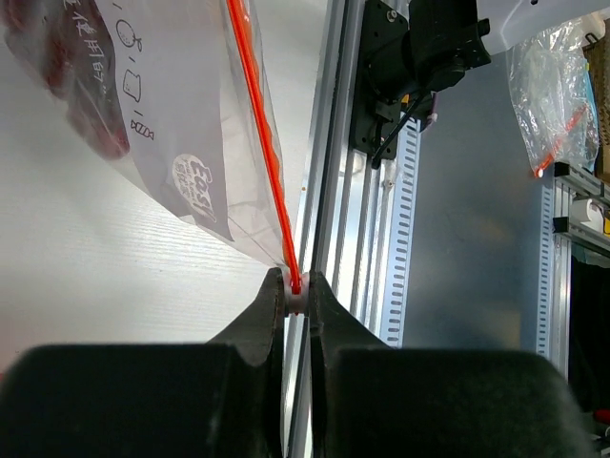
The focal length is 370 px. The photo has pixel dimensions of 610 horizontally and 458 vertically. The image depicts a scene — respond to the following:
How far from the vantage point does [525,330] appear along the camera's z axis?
24.72 inches

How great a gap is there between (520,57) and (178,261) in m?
0.674

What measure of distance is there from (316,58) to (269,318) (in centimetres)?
39.4

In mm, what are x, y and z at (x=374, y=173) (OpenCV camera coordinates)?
(83, -73, 458)

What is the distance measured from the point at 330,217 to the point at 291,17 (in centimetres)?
22.4

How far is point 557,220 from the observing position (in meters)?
0.699

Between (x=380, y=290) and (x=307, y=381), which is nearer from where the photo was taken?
(x=307, y=381)

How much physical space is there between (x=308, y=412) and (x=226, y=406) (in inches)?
15.32

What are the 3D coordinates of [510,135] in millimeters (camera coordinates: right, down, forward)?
(350, -167, 633)

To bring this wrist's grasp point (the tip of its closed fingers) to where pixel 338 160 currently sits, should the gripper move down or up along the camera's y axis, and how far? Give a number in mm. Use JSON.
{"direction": "up", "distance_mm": 102}

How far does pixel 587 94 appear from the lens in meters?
0.765

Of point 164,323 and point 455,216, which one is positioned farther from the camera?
point 455,216

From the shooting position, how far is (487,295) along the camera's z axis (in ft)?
1.876

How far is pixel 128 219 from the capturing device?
1.001 feet

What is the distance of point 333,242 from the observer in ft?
1.372

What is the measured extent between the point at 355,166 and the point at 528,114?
0.420 m

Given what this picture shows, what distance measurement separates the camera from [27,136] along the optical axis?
27.2 centimetres

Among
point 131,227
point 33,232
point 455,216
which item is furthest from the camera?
point 455,216

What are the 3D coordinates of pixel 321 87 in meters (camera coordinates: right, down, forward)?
(0.017, -0.165, 0.423)

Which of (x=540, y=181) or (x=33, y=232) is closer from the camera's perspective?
(x=33, y=232)

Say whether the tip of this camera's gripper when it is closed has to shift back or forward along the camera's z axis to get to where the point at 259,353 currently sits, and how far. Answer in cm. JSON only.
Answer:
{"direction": "back", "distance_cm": 7.9}

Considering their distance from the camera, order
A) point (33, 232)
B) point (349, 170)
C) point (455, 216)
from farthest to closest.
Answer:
point (455, 216) > point (349, 170) > point (33, 232)

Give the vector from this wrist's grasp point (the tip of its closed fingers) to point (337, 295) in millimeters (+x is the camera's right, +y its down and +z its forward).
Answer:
(37, 51, 268)

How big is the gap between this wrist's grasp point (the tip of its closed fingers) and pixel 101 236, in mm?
217

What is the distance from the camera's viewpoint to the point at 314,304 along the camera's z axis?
0.355 ft

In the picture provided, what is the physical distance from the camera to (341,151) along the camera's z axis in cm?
43.1

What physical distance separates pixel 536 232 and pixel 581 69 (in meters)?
0.377
